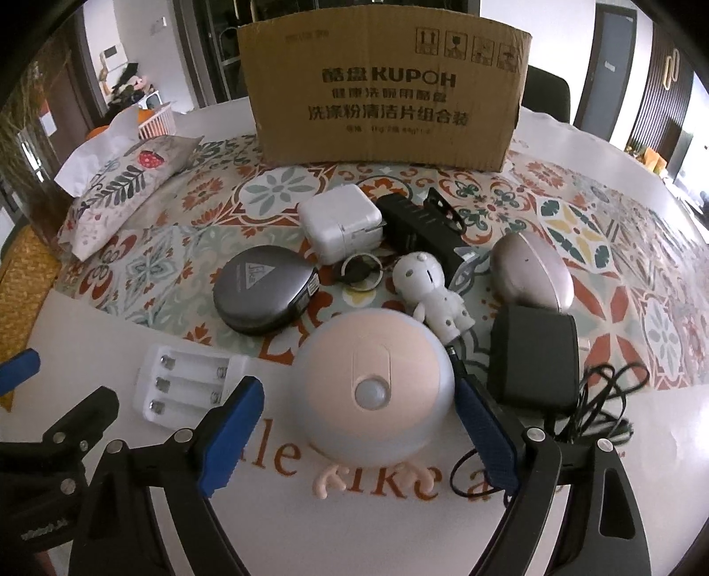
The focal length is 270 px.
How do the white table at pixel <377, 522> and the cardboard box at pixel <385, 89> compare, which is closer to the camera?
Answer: the white table
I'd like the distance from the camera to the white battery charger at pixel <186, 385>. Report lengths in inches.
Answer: 5.0 in
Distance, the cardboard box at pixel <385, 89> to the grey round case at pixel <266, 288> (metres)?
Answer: 0.180 m
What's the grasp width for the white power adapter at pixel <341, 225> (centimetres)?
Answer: 4.5 cm
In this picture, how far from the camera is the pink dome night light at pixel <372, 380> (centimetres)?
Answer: 9.8 cm
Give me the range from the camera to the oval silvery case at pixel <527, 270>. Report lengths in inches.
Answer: 5.1 in
